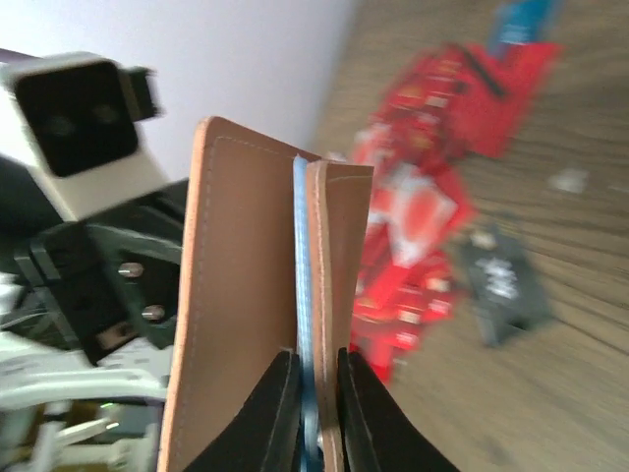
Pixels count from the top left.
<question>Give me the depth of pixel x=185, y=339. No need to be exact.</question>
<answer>It's roughly 4 inches from the lens.</answer>
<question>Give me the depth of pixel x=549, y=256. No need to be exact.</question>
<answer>It's roughly 9 inches from the lens.</answer>
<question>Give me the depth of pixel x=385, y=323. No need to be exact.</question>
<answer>It's roughly 14 inches from the lens.</answer>
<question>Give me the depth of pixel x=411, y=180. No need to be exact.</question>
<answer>It's roughly 15 inches from the lens.</answer>
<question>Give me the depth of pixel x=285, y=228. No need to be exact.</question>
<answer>It's roughly 4 inches from the lens.</answer>
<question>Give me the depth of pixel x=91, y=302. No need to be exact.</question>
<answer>It's roughly 7 inches from the lens.</answer>
